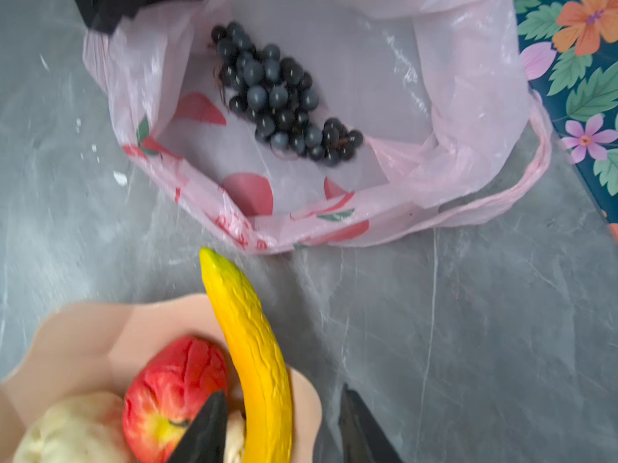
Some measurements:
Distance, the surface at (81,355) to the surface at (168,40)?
22.6 cm
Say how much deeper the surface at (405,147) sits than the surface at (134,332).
14.9 cm
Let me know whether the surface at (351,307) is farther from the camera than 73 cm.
No
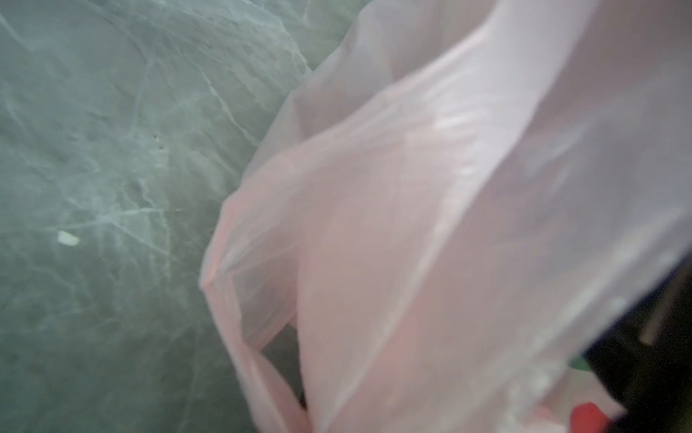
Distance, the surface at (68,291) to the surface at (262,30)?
12.9 cm
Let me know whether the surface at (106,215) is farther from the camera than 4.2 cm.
Yes
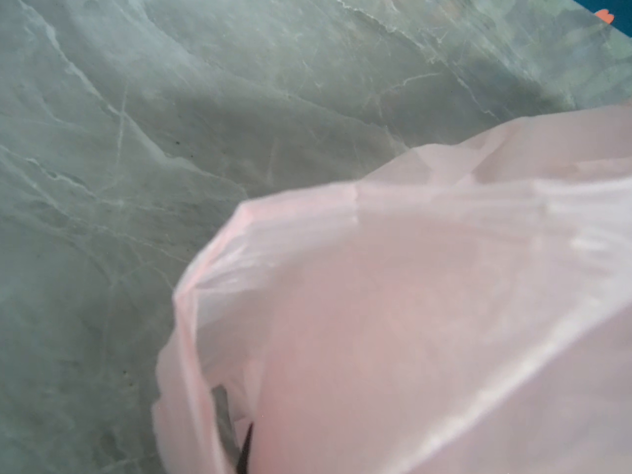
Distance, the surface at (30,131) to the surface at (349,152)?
14.6 cm
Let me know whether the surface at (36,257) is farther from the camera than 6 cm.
Yes
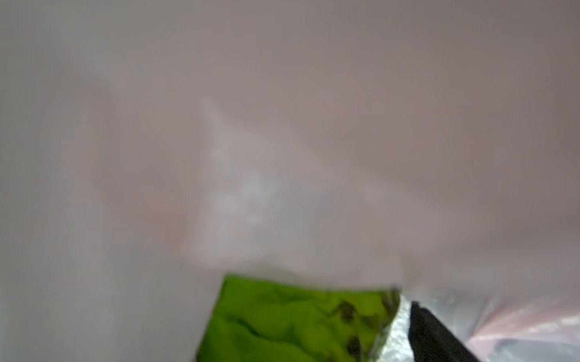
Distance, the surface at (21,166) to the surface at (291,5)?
20.5 cm
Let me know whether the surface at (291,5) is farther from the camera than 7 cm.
Yes
